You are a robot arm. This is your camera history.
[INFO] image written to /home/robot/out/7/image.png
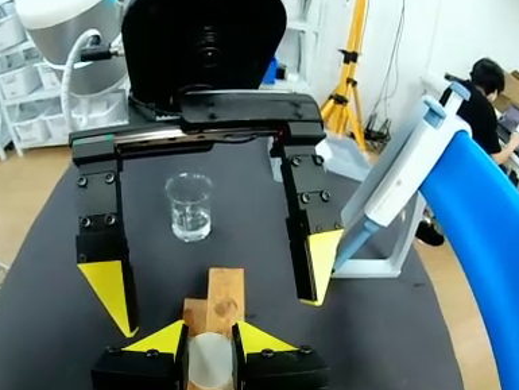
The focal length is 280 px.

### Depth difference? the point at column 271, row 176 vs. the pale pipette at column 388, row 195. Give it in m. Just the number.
0.333

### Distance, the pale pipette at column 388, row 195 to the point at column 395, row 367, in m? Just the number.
0.235

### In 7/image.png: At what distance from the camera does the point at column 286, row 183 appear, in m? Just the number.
0.152

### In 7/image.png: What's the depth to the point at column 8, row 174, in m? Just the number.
1.599

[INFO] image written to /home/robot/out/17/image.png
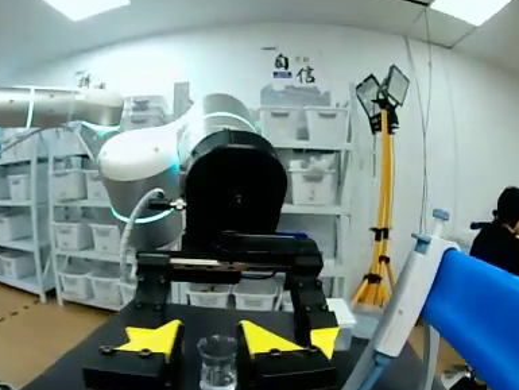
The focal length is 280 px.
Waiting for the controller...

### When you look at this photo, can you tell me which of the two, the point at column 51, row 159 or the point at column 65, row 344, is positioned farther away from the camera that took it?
point at column 51, row 159

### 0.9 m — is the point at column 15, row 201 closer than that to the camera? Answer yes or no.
no

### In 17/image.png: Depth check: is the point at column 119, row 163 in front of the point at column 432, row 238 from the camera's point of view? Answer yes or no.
no

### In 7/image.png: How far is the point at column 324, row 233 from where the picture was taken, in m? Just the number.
0.135

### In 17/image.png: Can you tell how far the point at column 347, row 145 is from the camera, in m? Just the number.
1.797

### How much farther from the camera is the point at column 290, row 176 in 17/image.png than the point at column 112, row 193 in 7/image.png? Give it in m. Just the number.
1.706

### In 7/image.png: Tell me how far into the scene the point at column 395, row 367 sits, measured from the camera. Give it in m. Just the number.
0.288

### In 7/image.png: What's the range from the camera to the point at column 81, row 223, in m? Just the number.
0.108

